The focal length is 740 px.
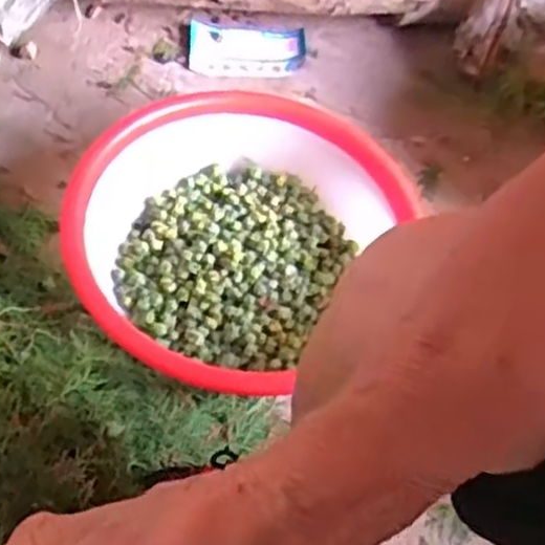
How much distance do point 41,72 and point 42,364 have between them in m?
0.51

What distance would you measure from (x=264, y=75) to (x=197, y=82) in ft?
0.32

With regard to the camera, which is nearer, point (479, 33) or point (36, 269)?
point (36, 269)

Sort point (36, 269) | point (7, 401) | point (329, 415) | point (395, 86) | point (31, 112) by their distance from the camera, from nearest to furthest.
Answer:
1. point (329, 415)
2. point (7, 401)
3. point (36, 269)
4. point (31, 112)
5. point (395, 86)

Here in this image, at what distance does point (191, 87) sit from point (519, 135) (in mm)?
435

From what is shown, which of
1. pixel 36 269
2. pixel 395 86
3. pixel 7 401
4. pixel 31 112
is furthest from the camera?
pixel 395 86

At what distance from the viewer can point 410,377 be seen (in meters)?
0.26

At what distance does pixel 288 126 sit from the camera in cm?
84.2

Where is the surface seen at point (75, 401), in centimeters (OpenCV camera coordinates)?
(-16.5, 10.8, 61.2)

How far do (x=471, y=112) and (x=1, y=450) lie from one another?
767 millimetres

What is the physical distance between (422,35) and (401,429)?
0.94 m

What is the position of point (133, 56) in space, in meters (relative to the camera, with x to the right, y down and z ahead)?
(-0.190, -0.296, 0.987)

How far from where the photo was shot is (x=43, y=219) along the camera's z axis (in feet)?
2.76

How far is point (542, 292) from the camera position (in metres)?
0.28

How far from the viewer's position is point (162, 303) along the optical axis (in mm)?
781

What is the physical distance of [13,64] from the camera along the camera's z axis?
95.5 centimetres

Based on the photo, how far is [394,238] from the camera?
0.36m

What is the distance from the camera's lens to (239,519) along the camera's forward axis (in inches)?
8.89

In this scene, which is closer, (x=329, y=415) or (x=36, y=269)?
(x=329, y=415)

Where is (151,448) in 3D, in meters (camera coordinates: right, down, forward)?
(-0.115, 0.166, 0.700)

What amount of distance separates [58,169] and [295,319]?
0.35 metres

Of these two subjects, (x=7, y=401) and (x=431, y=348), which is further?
(x=7, y=401)

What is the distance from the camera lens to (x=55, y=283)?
0.79m
